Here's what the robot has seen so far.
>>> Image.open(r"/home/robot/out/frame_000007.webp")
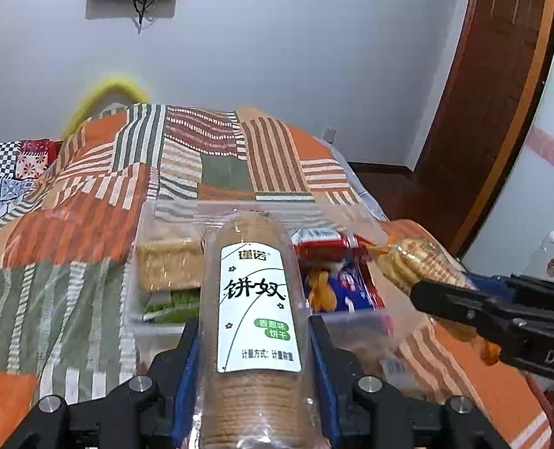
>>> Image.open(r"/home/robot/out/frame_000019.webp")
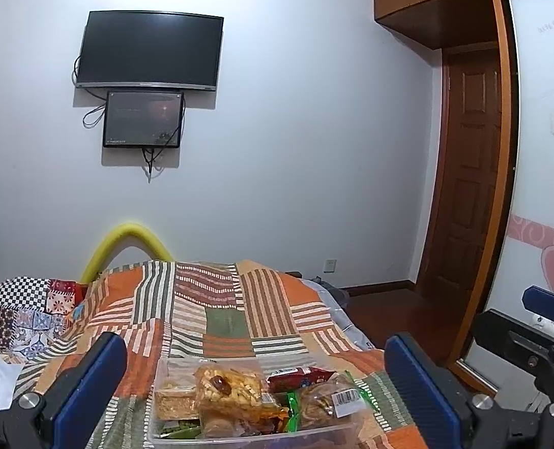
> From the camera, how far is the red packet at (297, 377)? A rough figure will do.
Roughly 0.4 metres.
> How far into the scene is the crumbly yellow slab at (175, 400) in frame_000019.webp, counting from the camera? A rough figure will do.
Roughly 0.3 metres.
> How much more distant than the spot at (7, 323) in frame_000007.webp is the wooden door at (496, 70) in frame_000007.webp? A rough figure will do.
Roughly 1.3 metres.
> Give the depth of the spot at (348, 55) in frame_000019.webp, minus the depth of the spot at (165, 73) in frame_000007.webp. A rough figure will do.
0.5 metres.
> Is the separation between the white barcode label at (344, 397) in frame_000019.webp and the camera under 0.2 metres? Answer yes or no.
No.
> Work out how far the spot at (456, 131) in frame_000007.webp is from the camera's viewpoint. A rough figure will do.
Roughly 1.9 metres.
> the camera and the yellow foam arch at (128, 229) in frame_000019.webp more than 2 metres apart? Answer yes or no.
No.
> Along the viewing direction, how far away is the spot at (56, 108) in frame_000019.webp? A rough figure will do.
Roughly 1.2 metres.
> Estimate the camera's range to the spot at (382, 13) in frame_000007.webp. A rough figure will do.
Roughly 1.5 metres.
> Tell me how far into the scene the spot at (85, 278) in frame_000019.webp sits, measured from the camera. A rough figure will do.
Roughly 1.4 metres.
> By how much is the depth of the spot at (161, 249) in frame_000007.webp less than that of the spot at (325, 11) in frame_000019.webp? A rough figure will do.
1.4 metres.
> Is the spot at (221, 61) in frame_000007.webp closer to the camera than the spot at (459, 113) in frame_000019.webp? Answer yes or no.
Yes.
